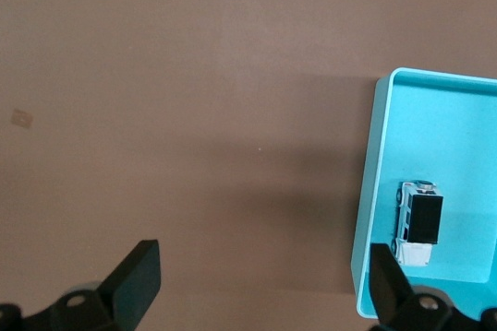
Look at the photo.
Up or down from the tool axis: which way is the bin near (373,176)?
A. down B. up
A
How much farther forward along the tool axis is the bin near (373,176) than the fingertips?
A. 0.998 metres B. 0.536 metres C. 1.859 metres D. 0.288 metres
D
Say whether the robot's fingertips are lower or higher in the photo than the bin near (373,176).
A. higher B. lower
B
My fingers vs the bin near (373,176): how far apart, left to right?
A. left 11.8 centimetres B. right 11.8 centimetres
B
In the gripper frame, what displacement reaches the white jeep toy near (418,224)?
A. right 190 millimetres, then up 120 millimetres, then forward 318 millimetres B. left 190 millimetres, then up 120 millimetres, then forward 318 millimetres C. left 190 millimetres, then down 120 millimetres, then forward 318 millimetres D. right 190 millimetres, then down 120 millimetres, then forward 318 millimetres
D
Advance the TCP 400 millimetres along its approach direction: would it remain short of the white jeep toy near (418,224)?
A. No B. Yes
A
